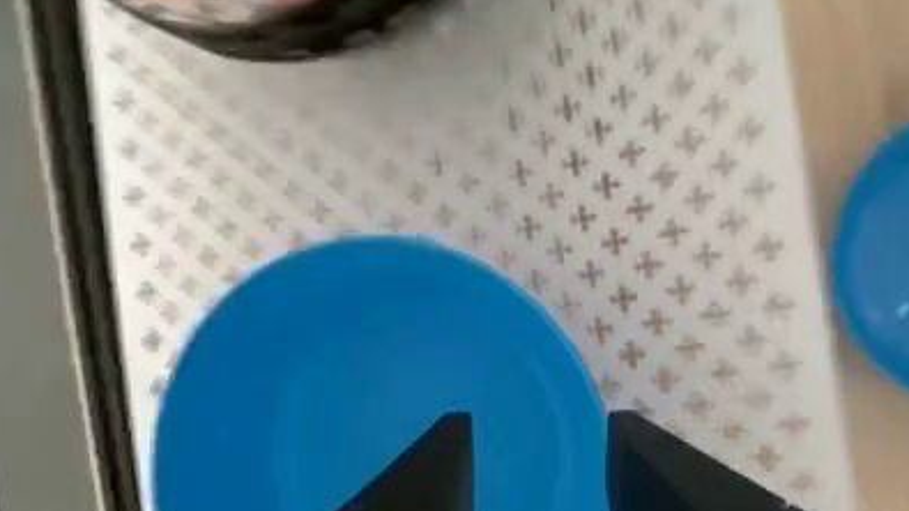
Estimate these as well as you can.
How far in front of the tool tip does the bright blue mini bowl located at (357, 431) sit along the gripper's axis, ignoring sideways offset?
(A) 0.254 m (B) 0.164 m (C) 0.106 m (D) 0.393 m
(C) 0.106 m
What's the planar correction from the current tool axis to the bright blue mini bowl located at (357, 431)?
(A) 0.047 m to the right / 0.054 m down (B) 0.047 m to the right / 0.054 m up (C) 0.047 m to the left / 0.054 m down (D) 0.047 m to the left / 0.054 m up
(C) 0.047 m to the left / 0.054 m down
